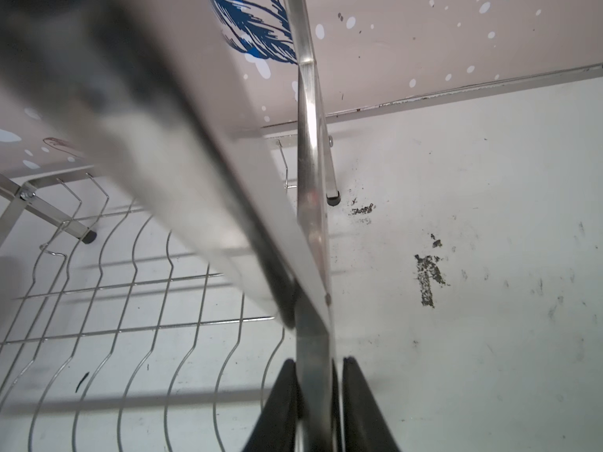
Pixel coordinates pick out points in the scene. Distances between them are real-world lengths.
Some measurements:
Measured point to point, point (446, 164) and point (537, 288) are 14.5 centimetres apart.
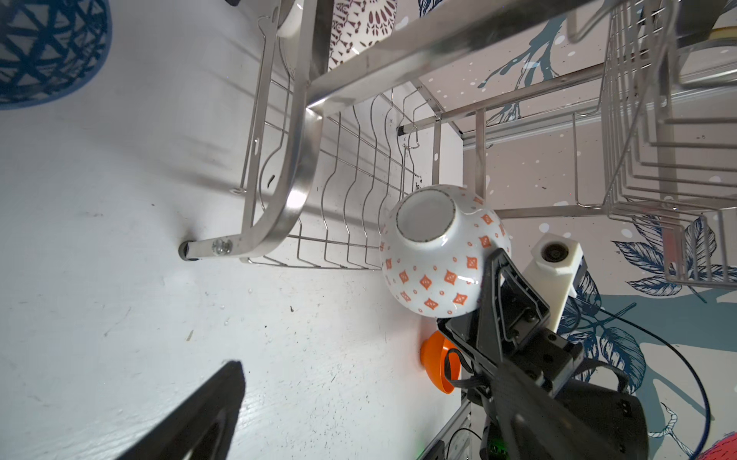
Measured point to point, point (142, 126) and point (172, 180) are 4.0 centimetres apart.
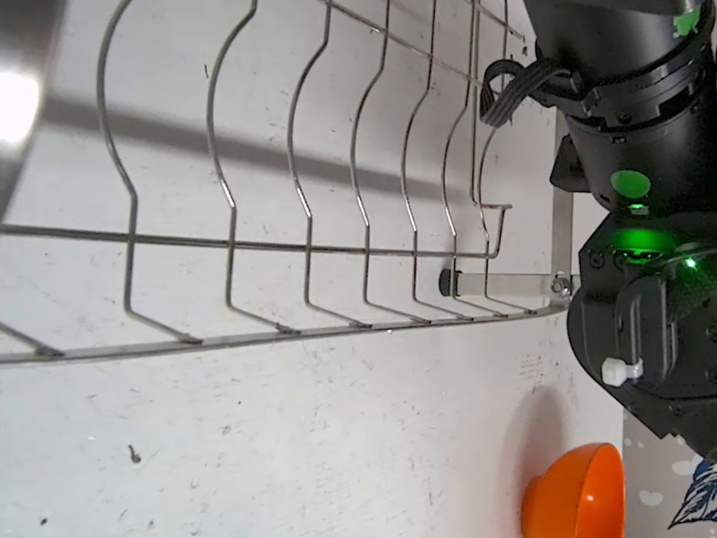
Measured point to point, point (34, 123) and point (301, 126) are 23.0 centimetres apart.
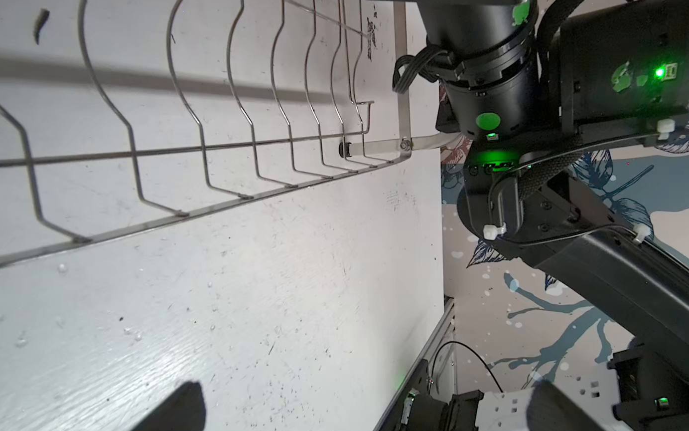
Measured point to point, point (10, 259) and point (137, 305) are 6.1 centimetres apart.
